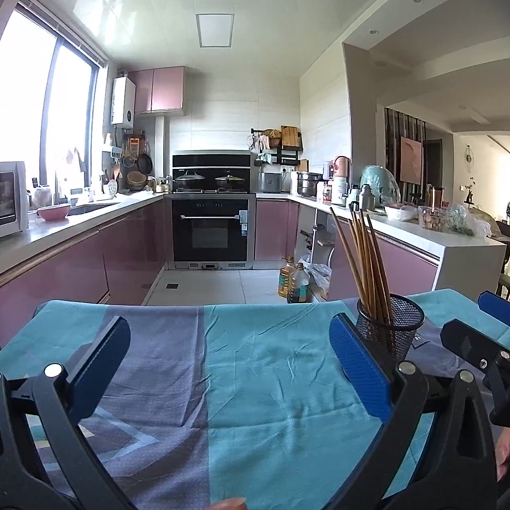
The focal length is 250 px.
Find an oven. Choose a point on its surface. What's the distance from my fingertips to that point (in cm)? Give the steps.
Where the fingertips would meet: at (228, 311), depth ≈ 13.1 cm
Oven: at (212, 227), depth ≈ 250.1 cm
Forward = object depth − fingertip depth = 250.1 − 13.1 = 237.0 cm
Right of the fingertips ≈ -16.8 cm
Down from the fingertips ≈ -22.9 cm
Total distance = √(forward² + right² + down²) = √(237.0² + (-16.8)² + (-22.9)²) = 238.7 cm
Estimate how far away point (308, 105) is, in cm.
245.2
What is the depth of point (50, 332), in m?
0.313
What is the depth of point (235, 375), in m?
0.279
